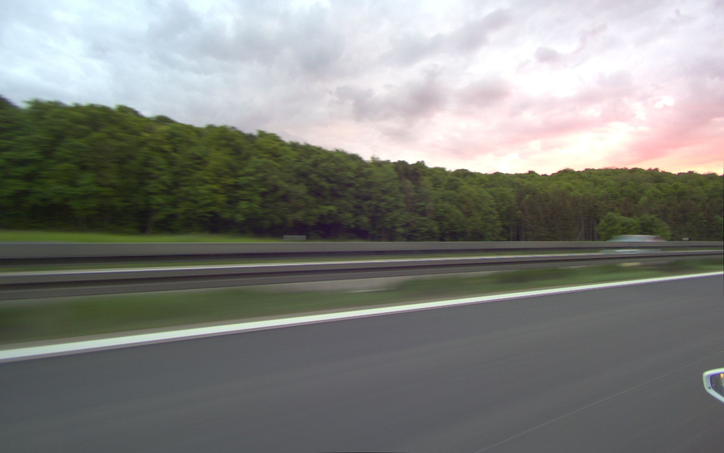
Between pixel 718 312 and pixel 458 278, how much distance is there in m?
4.94

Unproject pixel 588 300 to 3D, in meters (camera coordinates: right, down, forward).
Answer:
(4.86, 1.48, 8.04)

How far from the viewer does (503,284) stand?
30.8 feet

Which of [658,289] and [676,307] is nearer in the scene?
[676,307]

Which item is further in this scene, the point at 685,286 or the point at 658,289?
the point at 685,286

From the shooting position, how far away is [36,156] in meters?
76.5

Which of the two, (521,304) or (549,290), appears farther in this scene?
(549,290)

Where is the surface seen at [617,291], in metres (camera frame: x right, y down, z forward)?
(6.38, 1.51, 9.37)

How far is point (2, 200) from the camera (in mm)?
78539

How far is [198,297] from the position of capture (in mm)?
6963

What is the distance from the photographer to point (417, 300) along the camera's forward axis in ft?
25.0

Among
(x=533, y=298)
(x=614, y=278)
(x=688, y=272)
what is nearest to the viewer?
(x=533, y=298)

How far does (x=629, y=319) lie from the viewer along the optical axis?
6368mm

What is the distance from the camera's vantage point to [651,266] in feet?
51.1

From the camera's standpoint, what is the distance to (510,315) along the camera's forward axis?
21.2ft

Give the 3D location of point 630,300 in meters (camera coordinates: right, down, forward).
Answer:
(5.81, 1.49, 8.11)

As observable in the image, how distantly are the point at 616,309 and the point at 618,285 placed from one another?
149 inches

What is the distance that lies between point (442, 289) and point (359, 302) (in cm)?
318

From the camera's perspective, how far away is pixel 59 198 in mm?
77866

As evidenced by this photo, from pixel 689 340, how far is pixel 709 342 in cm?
27

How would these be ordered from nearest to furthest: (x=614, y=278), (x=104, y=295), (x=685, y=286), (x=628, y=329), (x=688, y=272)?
(x=104, y=295), (x=628, y=329), (x=685, y=286), (x=614, y=278), (x=688, y=272)

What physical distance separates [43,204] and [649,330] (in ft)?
336

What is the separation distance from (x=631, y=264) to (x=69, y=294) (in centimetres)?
1852
